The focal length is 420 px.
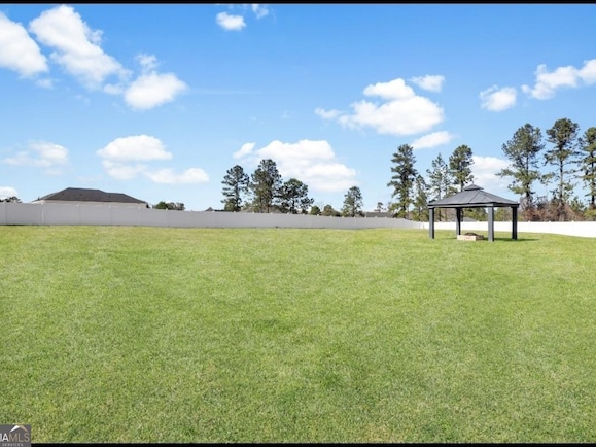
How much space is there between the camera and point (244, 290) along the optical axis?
922cm

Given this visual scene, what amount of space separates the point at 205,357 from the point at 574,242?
16.9m

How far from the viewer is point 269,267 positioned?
11.5m

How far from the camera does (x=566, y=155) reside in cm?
4345

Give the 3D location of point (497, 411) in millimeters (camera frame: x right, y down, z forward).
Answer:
(2526, 2380, 5282)

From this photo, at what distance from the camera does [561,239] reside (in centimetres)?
1856

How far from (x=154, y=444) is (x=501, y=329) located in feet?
19.5

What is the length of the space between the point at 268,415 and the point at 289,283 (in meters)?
4.85

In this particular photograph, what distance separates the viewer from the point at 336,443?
4692 millimetres

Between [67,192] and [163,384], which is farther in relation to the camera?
[67,192]

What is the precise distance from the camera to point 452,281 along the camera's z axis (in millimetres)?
10034

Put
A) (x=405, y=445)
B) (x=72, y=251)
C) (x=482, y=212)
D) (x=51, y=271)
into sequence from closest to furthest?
(x=405, y=445) → (x=51, y=271) → (x=72, y=251) → (x=482, y=212)

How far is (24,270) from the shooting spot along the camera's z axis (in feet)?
33.9

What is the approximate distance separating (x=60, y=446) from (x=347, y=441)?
3.18 m

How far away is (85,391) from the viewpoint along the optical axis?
17.8 feet

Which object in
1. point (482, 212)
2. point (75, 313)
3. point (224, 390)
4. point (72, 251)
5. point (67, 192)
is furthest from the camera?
point (482, 212)

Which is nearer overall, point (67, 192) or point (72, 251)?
point (72, 251)

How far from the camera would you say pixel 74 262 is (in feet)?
37.1

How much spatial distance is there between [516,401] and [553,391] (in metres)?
0.63

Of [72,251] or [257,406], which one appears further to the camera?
[72,251]

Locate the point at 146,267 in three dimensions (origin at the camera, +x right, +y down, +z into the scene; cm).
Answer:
(-403, 117, 1101)

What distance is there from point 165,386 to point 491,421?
165 inches

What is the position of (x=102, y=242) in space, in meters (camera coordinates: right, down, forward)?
(-7.00, 0.69, 14.78)
